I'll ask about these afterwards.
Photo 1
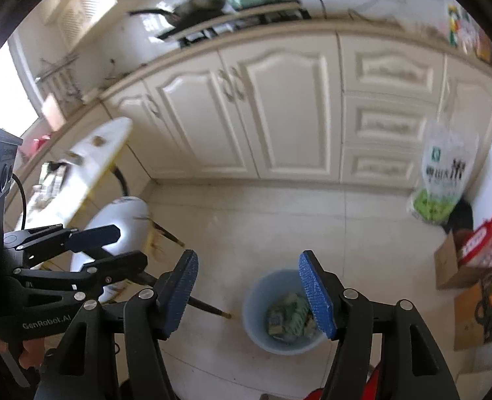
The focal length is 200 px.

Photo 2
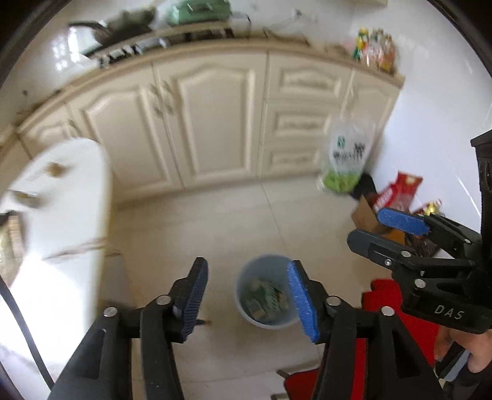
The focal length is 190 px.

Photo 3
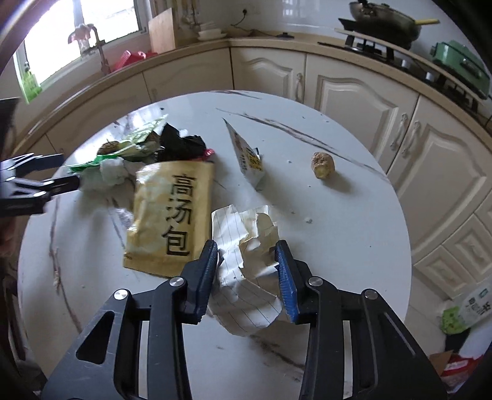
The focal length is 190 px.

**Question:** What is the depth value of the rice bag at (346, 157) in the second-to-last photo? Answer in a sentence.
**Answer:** The depth is 912 mm.

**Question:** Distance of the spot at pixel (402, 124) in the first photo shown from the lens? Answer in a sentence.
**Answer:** It's about 568 mm away.

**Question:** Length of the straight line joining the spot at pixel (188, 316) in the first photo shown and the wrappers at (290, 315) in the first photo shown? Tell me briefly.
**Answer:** ~431 mm

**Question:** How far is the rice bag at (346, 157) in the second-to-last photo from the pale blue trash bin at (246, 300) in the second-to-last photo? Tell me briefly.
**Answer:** Roughly 871 mm in a straight line.

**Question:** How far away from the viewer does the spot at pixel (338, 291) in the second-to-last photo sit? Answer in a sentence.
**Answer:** That's 812 mm.

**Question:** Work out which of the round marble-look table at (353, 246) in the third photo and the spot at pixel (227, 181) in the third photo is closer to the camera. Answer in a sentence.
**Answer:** That's the round marble-look table at (353, 246) in the third photo.

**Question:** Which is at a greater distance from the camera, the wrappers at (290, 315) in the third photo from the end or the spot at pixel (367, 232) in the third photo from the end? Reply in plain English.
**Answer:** The spot at pixel (367, 232) in the third photo from the end.

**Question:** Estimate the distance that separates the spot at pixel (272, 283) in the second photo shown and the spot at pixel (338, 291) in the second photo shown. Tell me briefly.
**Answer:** Looks like 343 mm.

